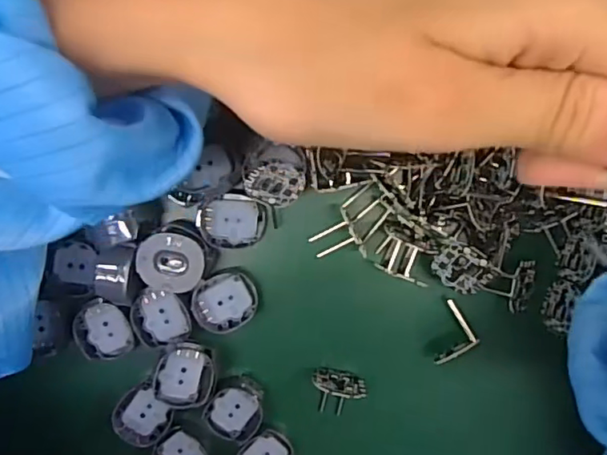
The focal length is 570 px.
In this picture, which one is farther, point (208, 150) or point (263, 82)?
point (208, 150)

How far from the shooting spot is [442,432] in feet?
1.026

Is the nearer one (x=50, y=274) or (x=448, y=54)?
(x=448, y=54)

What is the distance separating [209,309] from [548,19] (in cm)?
18.6

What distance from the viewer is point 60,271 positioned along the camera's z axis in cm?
25.2

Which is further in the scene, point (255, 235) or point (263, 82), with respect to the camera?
point (255, 235)

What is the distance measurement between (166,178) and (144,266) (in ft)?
0.304

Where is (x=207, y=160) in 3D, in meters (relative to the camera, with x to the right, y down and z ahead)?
(-0.040, -0.028, 0.235)

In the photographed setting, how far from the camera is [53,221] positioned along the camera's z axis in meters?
0.188

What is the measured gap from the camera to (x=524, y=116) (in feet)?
0.384

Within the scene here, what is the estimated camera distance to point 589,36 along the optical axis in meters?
0.110

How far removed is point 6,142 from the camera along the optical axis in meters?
0.129

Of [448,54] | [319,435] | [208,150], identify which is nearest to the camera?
[448,54]

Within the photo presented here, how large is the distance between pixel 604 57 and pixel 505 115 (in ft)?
0.070

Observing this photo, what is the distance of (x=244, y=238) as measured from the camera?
251mm

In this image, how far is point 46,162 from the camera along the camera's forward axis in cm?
13.2

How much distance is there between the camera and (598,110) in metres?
0.116

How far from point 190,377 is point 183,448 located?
0.132ft

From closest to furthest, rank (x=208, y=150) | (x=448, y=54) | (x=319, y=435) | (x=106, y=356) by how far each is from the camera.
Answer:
(x=448, y=54)
(x=208, y=150)
(x=106, y=356)
(x=319, y=435)

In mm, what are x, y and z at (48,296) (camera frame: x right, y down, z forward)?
(-115, 31, 254)

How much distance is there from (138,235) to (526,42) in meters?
0.172

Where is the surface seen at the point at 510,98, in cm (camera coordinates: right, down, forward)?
(4.2, -2.6, 11.5)

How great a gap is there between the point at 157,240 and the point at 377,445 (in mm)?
169
